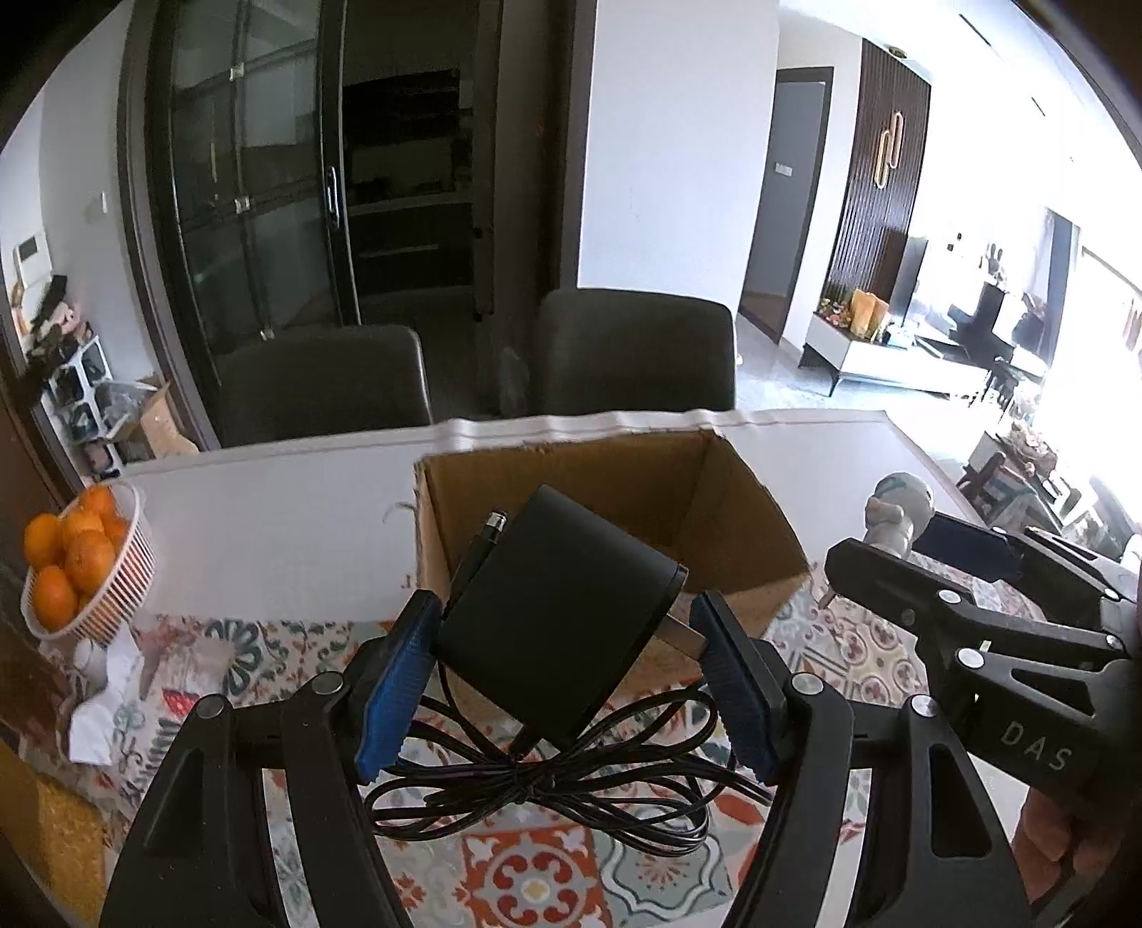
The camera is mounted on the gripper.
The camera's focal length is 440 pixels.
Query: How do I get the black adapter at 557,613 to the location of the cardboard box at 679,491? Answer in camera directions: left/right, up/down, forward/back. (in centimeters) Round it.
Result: Right by 10 cm, then up by 2 cm, then forward by 28 cm.
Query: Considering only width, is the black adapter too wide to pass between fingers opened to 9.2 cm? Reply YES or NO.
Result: NO.
